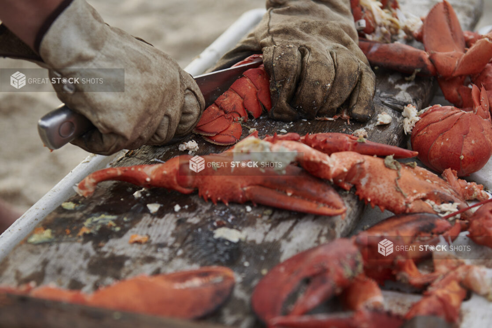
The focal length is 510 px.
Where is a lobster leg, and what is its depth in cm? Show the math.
Pixel: (353, 145)
Edges: (300, 139), (417, 153)
Apparent size = √((417 - 300)² + (153 - 139)²) = 118 px
True size ≈ 12.1 cm
Distance = focal length · true size / apparent size = 510 · 12.1 / 118 = 52.3 cm
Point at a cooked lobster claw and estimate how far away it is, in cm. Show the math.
Pixel: (230, 184)
Edges: (82, 180), (342, 200)
Apparent size = √((342 - 82)² + (200 - 180)²) = 261 px
True size ≈ 25.6 cm
Distance = focal length · true size / apparent size = 510 · 25.6 / 261 = 50.0 cm
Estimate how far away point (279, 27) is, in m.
0.671
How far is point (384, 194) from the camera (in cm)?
49.5
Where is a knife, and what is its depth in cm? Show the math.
Pixel: (78, 124)
Edges: (39, 134), (262, 61)
Apparent size = √((262 - 39)² + (134 - 61)²) = 235 px
True size ≈ 22.7 cm
Distance = focal length · true size / apparent size = 510 · 22.7 / 235 = 49.3 cm
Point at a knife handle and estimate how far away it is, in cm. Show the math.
Pixel: (62, 127)
Edges: (39, 133), (88, 119)
Apparent size = √((88 - 39)² + (133 - 119)²) = 51 px
True size ≈ 4.8 cm
Distance = focal length · true size / apparent size = 510 · 4.8 / 51 = 48.0 cm
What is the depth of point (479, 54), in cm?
67.7
